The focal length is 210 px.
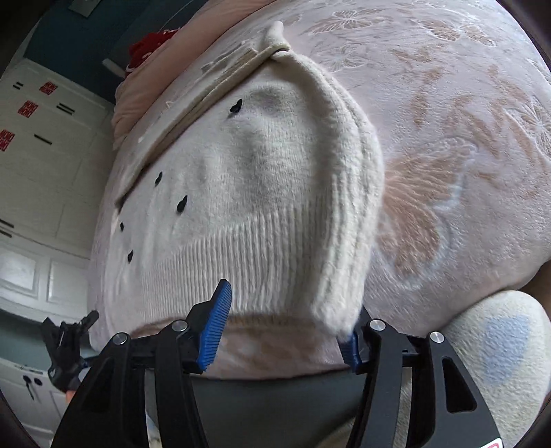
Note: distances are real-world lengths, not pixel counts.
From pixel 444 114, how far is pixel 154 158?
46.8 centimetres

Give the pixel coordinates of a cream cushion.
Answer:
[496, 362]

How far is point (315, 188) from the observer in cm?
12.7

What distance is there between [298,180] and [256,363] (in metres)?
0.143

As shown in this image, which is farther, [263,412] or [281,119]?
[281,119]

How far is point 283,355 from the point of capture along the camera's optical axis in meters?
0.134

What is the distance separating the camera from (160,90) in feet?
2.359

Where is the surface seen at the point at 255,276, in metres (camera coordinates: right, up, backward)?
(-0.017, -0.030, -0.139)

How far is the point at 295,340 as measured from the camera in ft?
0.421

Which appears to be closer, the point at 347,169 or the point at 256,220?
the point at 347,169

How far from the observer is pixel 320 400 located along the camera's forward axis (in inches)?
4.52

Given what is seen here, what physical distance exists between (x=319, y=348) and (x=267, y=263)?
0.067 meters

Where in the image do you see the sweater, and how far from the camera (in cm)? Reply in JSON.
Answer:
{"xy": [247, 193], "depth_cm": 16.5}

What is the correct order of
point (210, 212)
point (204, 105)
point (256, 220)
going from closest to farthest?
point (256, 220), point (210, 212), point (204, 105)

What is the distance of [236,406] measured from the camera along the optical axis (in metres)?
0.144

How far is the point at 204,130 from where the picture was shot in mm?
264

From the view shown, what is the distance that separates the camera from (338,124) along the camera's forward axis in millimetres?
128

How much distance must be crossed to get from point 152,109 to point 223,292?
37.06 inches

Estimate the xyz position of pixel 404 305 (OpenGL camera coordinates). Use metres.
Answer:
(0.074, -0.044, -0.105)
